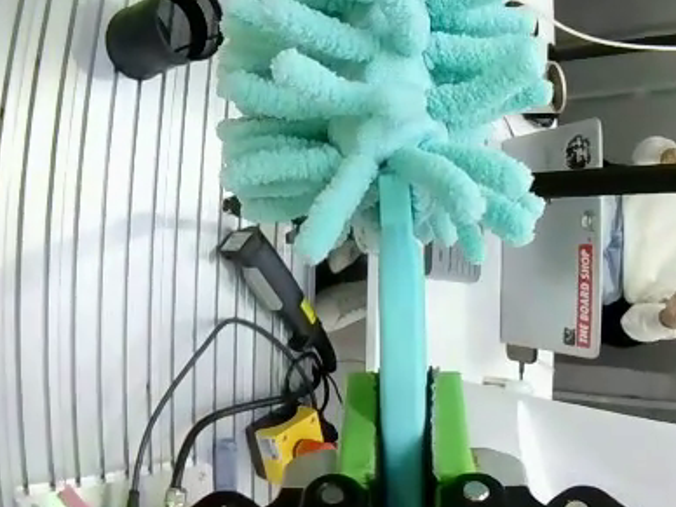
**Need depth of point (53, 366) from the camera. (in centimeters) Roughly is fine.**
57 cm.

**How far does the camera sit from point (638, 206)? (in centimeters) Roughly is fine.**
164 cm.

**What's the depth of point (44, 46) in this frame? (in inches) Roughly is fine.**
22 in.

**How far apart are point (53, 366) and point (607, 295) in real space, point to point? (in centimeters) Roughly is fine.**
149 cm.

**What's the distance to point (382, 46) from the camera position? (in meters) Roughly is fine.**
0.16 m.

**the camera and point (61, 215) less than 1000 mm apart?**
Yes.

